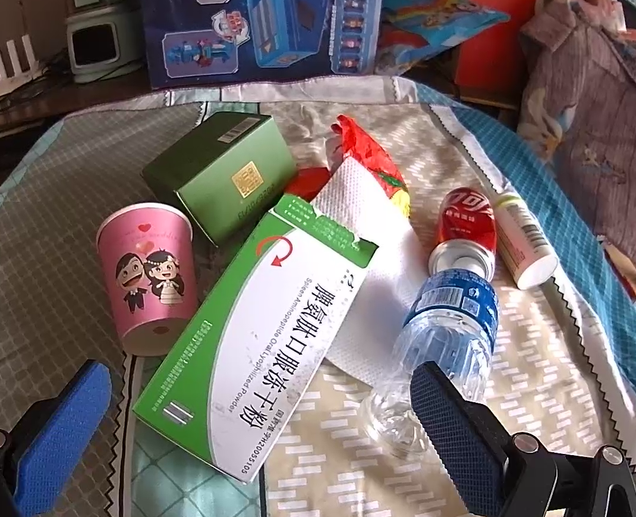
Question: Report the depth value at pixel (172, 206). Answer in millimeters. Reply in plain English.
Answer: Close to 236 millimetres.

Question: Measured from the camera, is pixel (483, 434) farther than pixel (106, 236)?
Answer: no

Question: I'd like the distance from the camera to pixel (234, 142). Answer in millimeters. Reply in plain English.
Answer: The depth is 252 millimetres.

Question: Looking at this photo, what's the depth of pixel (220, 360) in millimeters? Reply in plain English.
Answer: It's 177 millimetres away.

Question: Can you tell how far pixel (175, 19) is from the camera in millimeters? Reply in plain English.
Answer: Close to 481 millimetres.

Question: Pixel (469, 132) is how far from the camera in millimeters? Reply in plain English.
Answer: Pixel (469, 132) sits about 530 millimetres away.

